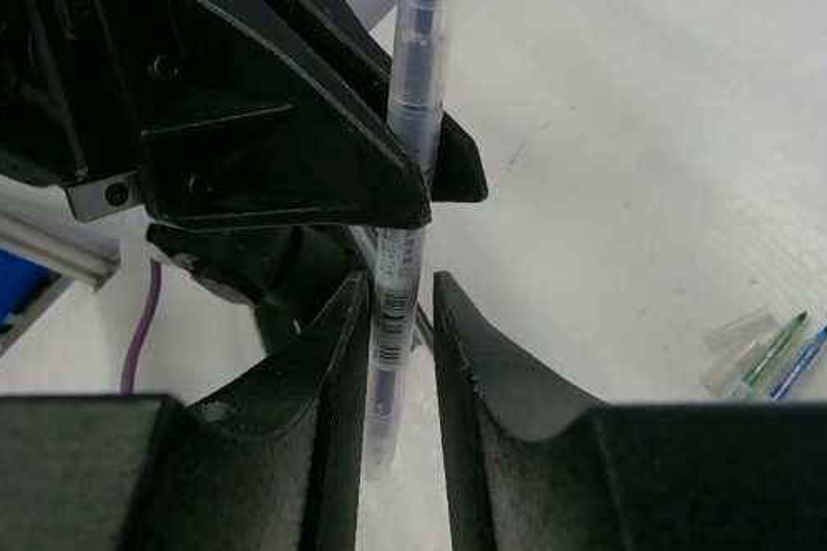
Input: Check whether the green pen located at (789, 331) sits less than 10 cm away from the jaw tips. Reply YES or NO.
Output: NO
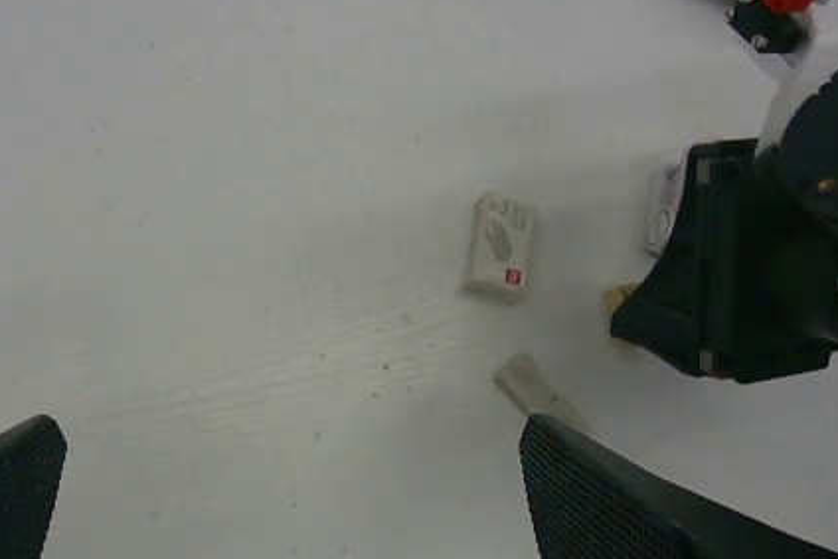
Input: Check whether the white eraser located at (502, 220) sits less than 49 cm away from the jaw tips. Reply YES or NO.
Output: YES
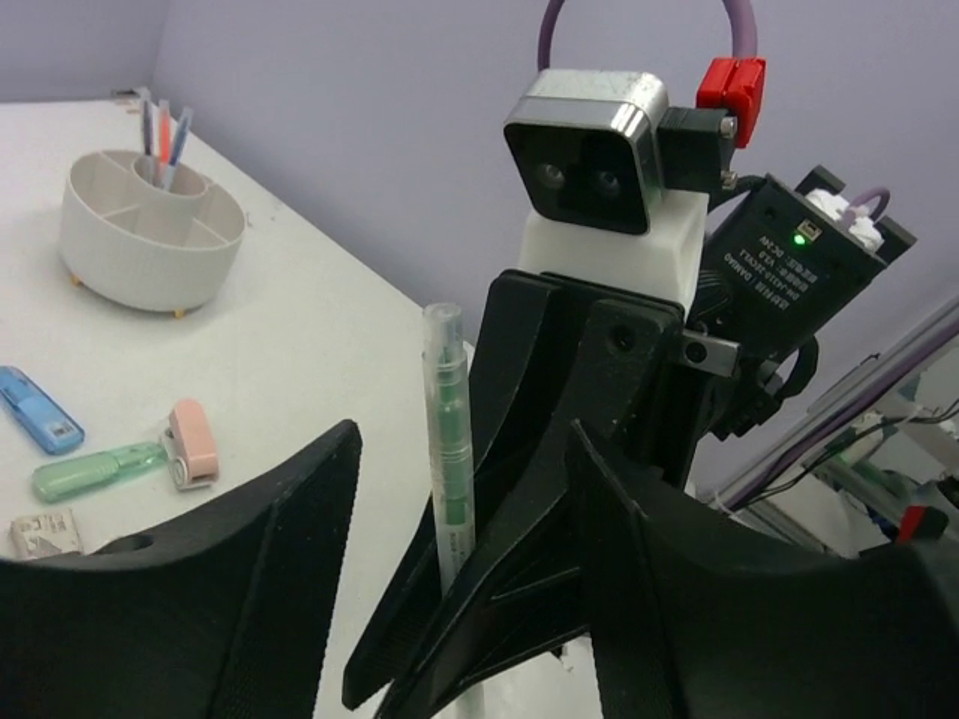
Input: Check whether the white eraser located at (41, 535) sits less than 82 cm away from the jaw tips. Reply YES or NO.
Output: YES
